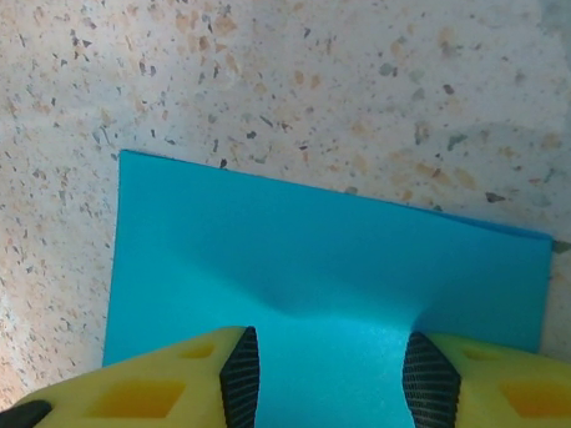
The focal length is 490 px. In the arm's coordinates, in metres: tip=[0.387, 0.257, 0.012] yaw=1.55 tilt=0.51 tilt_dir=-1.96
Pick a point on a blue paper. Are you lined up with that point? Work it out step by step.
Blue paper: at (334, 275)
Going straight down, the gripper lands at: (351, 335)
Gap right in the picture: about -0.003 m
Gap up in the picture: about 0.012 m
Picture right, in the arm's axes = (cos(yaw), sin(yaw)) = (cos(1.55), sin(1.55)) = (0.021, 1.000)
Picture up, in the arm's axes = (-sin(yaw), cos(yaw)) = (-1.000, 0.021)
Move = gap right * picture right + gap up * picture up = -0.003 * (0.021, 1.000) + 0.012 * (-1.000, 0.021) = (-0.012, -0.003) m
Target = tip + move = (0.387, 0.257) + (-0.012, -0.003) = (0.375, 0.254) m
Length of the move = sqrt((-0.012)^2 + (-0.003)^2) = 0.012 m
Lined up (within 0.02 m)? 0.012 < 0.02, so yes
